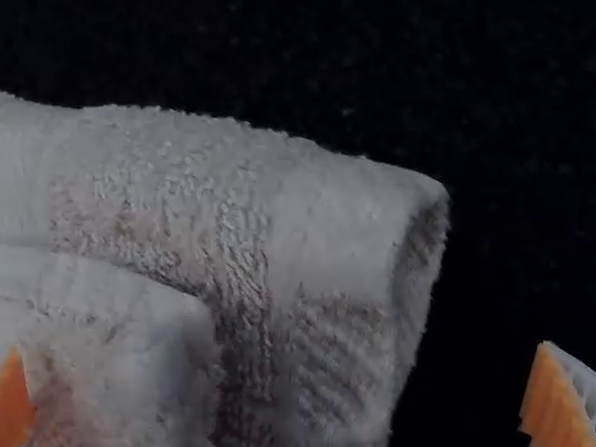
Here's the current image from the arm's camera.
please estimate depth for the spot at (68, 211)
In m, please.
around 0.118 m
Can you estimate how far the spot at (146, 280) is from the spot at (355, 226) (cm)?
around 3.3 cm
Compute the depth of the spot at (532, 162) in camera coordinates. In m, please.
around 0.123 m
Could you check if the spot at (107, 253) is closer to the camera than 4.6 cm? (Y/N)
N
